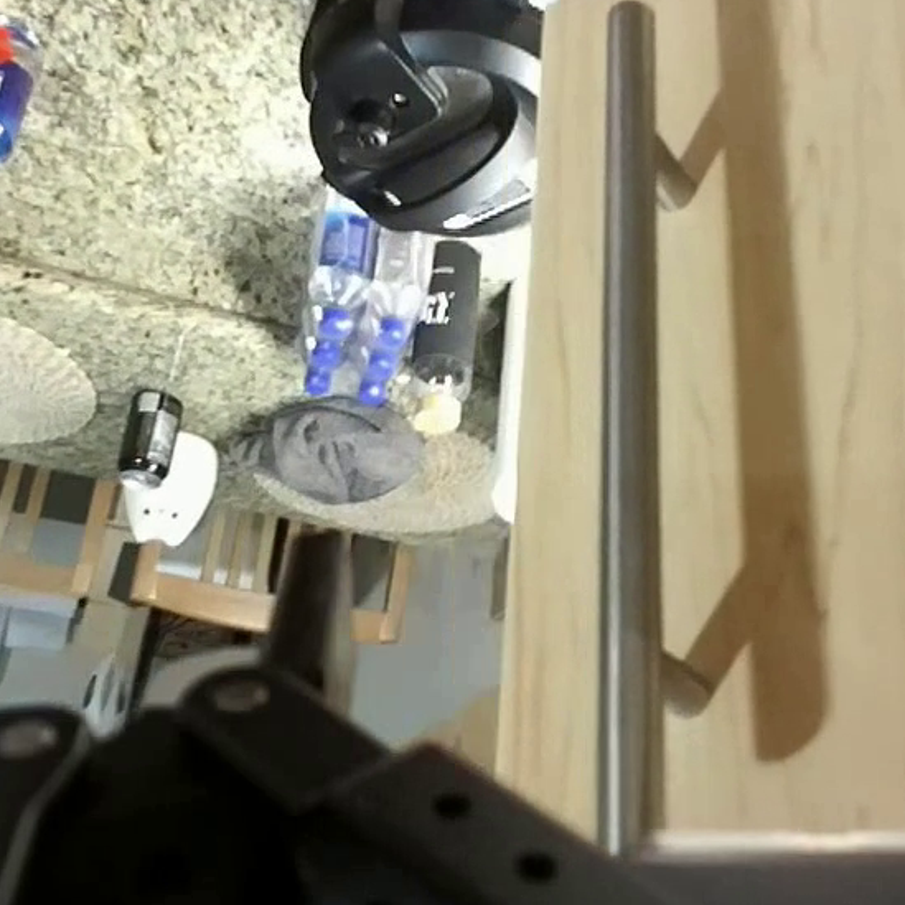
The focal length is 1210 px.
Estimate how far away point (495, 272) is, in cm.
146.8
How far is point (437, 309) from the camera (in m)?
1.380
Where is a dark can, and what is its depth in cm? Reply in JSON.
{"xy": [159, 412], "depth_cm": 154.4}
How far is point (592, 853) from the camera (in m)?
0.087
